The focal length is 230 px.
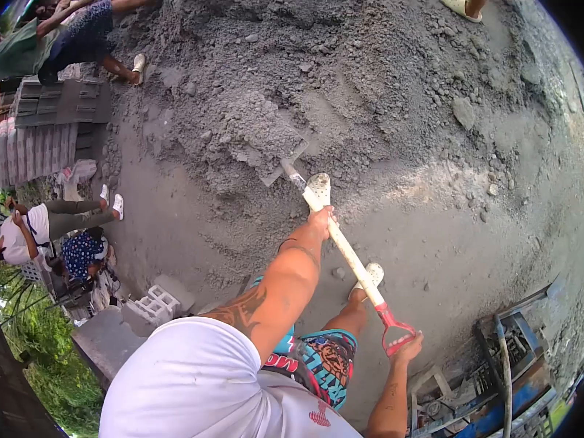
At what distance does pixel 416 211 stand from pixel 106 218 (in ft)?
7.676

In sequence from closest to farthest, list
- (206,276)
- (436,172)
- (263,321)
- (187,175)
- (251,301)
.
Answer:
(263,321), (251,301), (436,172), (187,175), (206,276)

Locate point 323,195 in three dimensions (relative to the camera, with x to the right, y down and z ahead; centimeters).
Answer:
(15.4, -11.6, 108.6)

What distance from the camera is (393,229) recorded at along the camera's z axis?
1135 millimetres

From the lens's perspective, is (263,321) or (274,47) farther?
(274,47)

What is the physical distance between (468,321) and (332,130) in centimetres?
158.0

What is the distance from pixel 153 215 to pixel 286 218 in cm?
120.9

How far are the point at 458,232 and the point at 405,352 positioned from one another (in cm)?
85.5

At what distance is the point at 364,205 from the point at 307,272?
0.822 metres

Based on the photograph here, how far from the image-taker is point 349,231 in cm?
120.7

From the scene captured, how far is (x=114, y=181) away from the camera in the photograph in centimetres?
170.8

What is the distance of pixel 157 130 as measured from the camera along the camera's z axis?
4.198ft

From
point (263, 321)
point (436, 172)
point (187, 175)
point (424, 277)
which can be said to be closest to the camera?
point (263, 321)

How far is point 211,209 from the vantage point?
1.395m

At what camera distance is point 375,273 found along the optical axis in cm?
116.0

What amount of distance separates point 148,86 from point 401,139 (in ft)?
5.403

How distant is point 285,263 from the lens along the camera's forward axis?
394mm

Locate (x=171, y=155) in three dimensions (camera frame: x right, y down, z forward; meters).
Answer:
(-0.825, -0.452, 1.365)

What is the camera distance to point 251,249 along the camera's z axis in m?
1.310

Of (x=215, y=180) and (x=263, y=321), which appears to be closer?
(x=263, y=321)

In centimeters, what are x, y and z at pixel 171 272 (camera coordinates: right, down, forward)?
(-106.3, 46.8, 175.5)

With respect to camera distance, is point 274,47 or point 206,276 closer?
point 274,47

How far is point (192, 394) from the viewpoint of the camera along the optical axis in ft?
0.367
